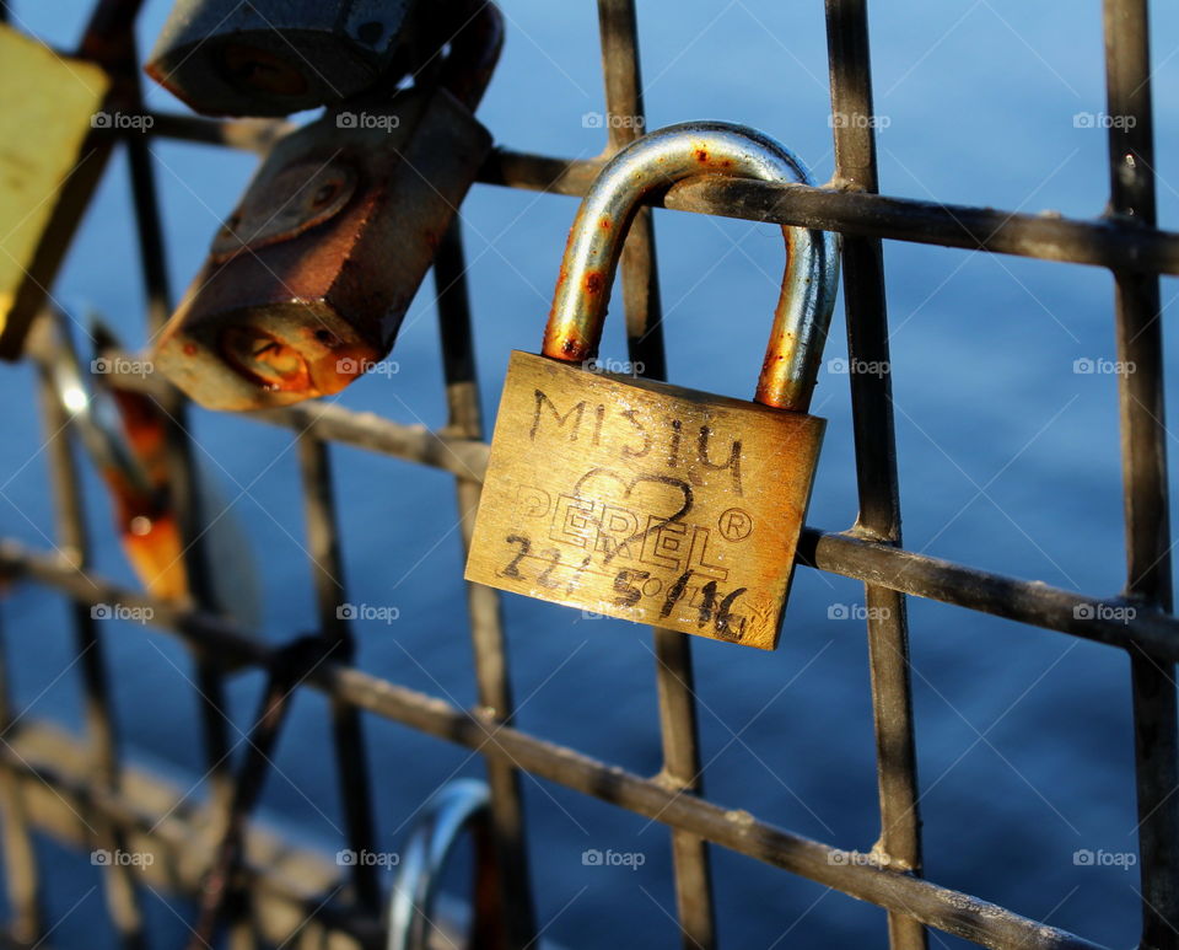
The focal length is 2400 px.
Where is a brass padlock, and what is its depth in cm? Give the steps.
Position in the image: (658, 444)
Opposite edges: (625, 617), (714, 123)
Apparent size = √((714 − 625)² + (617 − 123)²) = 502 px
Actual size ≈ 6.5 cm
Depth = focal length × actual size / apparent size = 2400 × 6.5 / 502 = 31.1 cm
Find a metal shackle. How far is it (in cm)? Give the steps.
Position in the image: (660, 173)
Opposite edges: (581, 203), (832, 304)
Apparent size = √((832 − 581)² + (304 − 203)²) = 271 px
Actual size ≈ 3.5 cm
Depth = focal length × actual size / apparent size = 2400 × 3.5 / 271 = 31.0 cm
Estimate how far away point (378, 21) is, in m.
0.324
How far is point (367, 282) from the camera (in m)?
0.333
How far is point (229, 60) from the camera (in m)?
0.336
